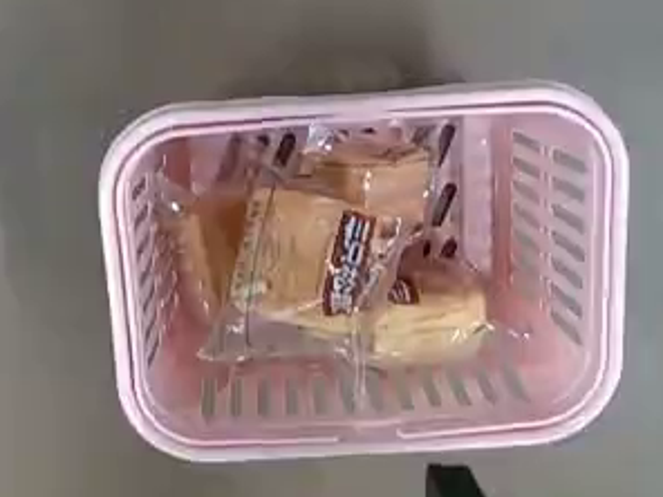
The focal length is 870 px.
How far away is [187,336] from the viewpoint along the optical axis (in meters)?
0.574

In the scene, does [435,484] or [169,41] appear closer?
[435,484]

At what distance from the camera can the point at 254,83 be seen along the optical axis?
0.581 meters

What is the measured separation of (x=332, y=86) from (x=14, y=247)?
0.829 ft

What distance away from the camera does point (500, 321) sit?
22.51 inches

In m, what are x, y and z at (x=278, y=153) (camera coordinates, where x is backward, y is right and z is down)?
(-0.529, -0.033, -0.059)

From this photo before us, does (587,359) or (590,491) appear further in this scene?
(590,491)

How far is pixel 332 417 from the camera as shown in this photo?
481 millimetres

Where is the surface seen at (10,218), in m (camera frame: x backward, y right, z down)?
(-0.595, -0.228, -0.021)

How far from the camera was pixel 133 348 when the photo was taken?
0.461 meters

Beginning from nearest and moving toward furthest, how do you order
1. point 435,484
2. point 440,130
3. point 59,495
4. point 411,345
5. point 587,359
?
point 435,484 → point 587,359 → point 411,345 → point 440,130 → point 59,495

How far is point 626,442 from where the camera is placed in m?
0.683

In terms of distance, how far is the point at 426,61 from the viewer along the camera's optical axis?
0.587 metres

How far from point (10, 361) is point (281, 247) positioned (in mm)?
262

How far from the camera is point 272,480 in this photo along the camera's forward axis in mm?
671

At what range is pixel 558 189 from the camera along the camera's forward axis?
51.1 cm

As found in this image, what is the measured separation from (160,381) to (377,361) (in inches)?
5.10

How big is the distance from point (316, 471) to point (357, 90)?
0.944 ft

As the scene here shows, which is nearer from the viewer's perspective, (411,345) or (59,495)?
(411,345)

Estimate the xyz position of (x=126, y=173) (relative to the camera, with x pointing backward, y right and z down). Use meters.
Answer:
(-0.426, -0.103, -0.038)

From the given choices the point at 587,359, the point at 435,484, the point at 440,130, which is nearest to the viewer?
the point at 435,484

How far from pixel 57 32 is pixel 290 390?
0.925 feet

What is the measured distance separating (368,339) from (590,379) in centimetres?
12.2
